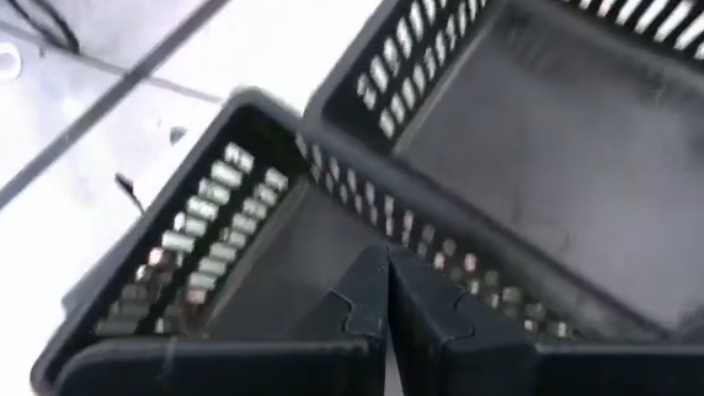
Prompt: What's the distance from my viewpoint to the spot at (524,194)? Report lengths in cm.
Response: About 29.3cm

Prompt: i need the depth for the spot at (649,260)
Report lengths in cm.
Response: About 26.9cm

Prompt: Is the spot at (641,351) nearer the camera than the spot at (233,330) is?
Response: Yes

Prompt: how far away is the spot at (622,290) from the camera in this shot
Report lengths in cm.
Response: About 27.0cm

